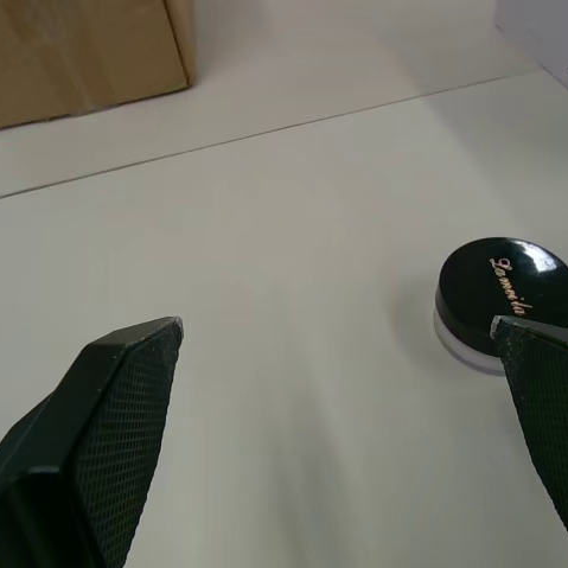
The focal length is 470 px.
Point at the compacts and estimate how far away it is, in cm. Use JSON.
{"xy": [506, 288], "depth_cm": 17.8}
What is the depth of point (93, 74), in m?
0.33
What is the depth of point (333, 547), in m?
0.16
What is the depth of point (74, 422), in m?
0.06
